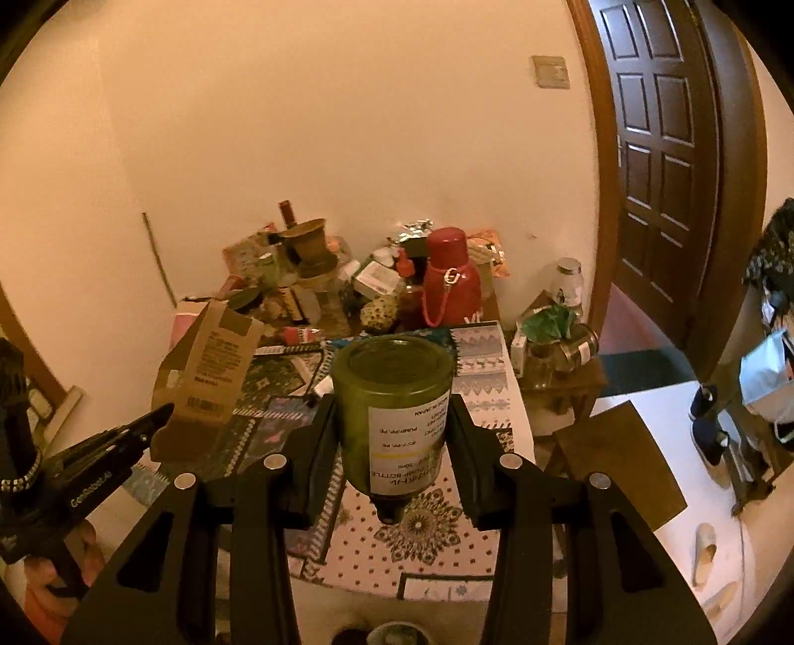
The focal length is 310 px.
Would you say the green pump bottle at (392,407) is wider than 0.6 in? yes
